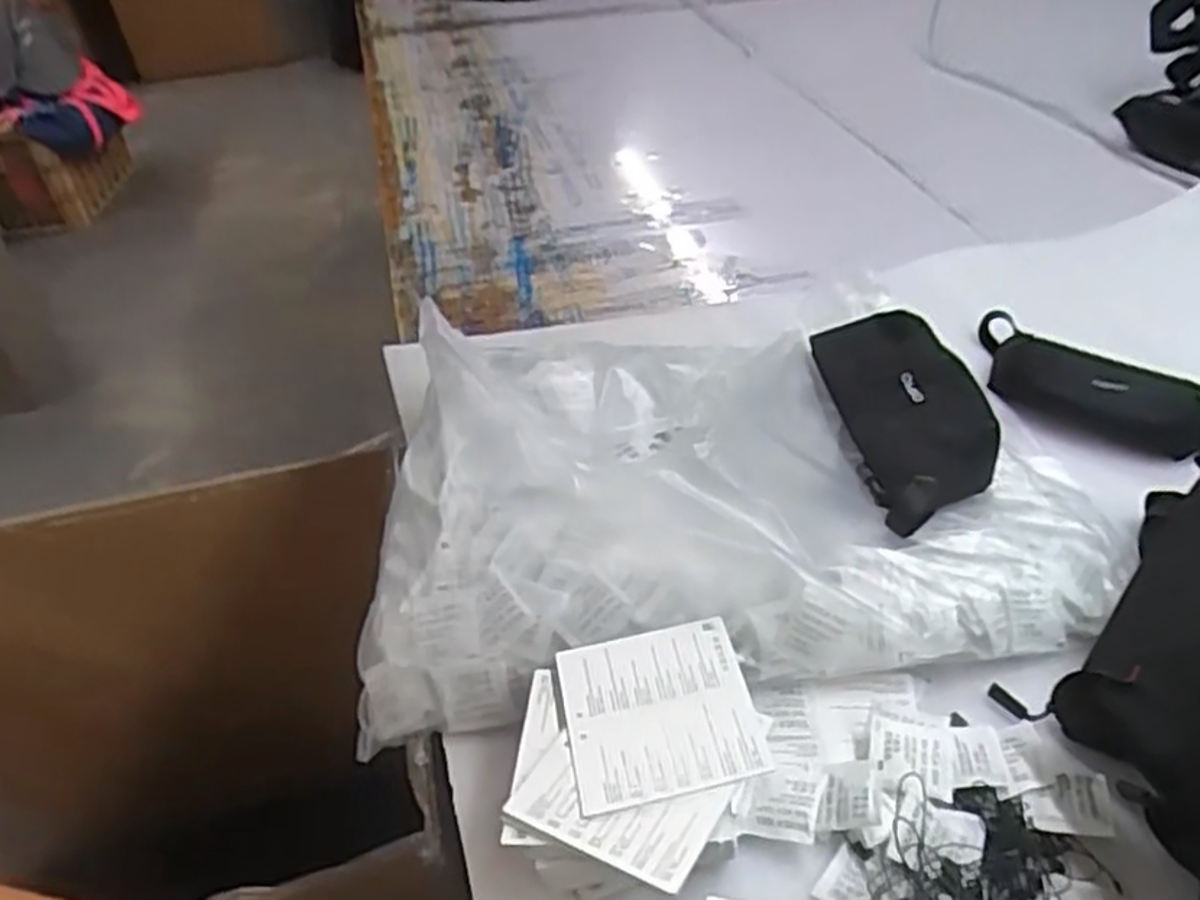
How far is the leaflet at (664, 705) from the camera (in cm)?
45.4
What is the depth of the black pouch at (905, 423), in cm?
63.5
